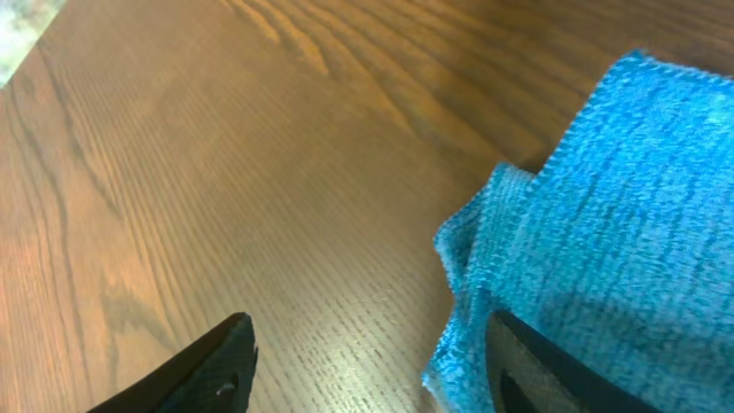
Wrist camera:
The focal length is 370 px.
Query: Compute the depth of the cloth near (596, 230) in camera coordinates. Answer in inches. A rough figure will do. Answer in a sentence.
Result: Seen from the camera, the cloth near (596, 230) lies at a depth of 4 inches.
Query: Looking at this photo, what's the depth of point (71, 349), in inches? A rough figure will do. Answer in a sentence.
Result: In this image, the depth of point (71, 349) is roughly 11 inches.
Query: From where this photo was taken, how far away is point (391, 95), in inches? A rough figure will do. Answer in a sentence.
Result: Seen from the camera, point (391, 95) lies at a depth of 8 inches.
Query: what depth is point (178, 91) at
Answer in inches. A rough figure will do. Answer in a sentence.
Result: The z-distance from the camera to point (178, 91) is 12 inches.
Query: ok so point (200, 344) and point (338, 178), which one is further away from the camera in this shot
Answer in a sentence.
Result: Comparing how far point (200, 344) and point (338, 178) are from the camera, the farther is point (338, 178).
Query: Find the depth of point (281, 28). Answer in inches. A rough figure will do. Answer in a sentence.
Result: In camera coordinates, point (281, 28) has a depth of 11 inches.
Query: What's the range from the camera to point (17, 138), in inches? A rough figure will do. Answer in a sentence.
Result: Point (17, 138) sits 18 inches from the camera.
